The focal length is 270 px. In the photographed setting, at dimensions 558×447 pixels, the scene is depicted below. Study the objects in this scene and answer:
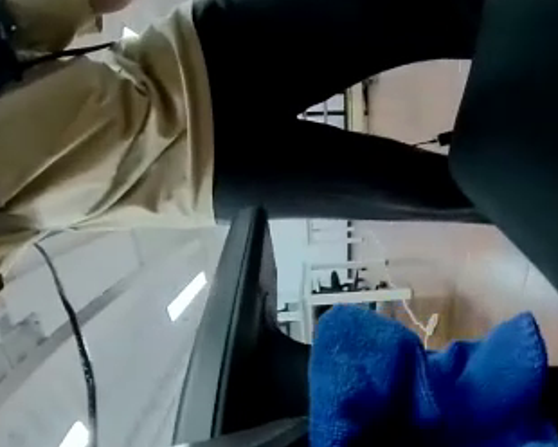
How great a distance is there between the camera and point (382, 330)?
0.297ft

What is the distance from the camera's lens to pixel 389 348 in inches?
3.36

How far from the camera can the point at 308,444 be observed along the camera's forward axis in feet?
0.25

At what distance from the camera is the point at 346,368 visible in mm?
84

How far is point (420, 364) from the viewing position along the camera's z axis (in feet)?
0.28

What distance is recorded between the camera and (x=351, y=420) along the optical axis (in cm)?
7.3

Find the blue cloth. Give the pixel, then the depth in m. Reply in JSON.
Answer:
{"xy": [414, 375], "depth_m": 0.081}

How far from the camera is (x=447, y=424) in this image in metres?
0.07
